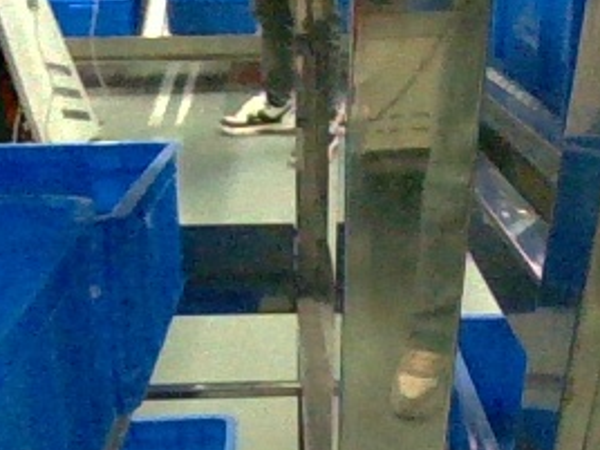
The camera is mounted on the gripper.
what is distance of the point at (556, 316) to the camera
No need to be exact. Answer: ~33 centimetres
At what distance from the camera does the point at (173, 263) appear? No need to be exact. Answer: ~89 centimetres
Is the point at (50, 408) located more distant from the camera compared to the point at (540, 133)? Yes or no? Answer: No
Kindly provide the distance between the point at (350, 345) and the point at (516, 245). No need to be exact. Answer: ~18 centimetres
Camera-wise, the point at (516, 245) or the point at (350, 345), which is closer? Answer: The point at (350, 345)
